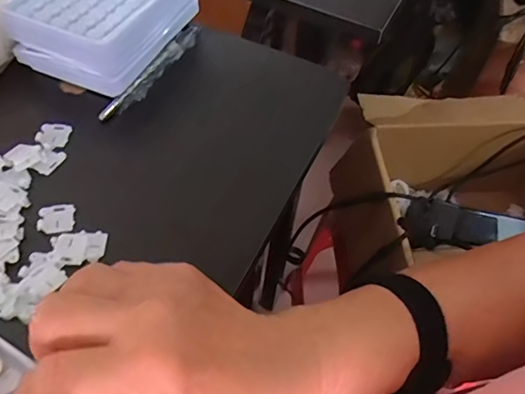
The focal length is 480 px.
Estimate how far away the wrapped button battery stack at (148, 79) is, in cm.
39.6
